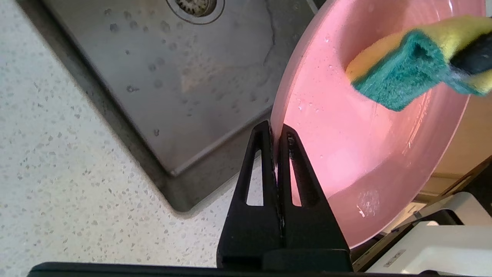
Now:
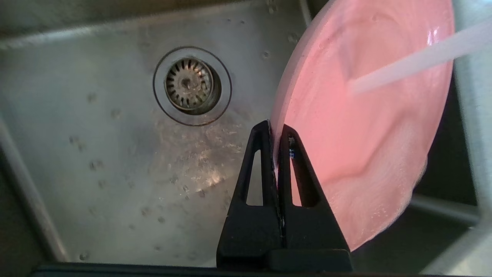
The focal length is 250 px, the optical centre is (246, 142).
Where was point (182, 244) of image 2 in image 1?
[210, 116]
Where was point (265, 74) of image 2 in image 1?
out of view
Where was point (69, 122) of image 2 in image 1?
[110, 30]
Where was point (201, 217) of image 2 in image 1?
[220, 96]
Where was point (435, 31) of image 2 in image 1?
out of view
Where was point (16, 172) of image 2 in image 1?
[86, 64]
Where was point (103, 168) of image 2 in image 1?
[140, 62]
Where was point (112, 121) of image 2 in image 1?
[138, 27]
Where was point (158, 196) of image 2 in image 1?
[184, 81]
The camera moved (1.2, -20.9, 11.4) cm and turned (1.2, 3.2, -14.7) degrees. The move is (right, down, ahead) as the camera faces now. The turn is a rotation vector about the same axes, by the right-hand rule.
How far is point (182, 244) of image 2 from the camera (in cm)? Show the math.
Same point in image 1: (210, 116)
Lens distortion: small
With the camera's turn undone = (210, 116) rotated by (-1.2, -3.2, 14.7) degrees = (203, 111)
Shift in y = 111 - 244 = -133 px
Pixels from centre = 111 - 142 = -31 px
Depth = (focal length · move down - pixels from centre · move ahead) / shift = (250 · (-20.9) - (-31) · 11.4) / (-133) = (-5225 - (-353.4)) / (-133) = -4871.6 / (-133) = 36.6 cm
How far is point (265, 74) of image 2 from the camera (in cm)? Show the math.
Same point in image 1: out of view, so can't triangulate
Depth by eye ≈ 40.4 cm
